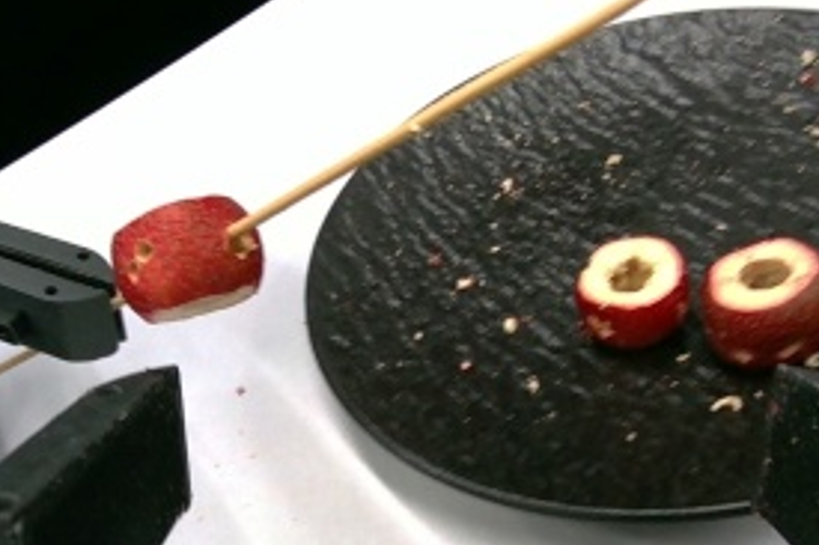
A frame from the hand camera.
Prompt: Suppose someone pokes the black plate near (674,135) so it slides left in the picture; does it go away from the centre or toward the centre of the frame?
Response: toward the centre

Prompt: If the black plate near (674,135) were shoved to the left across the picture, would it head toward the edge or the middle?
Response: the middle

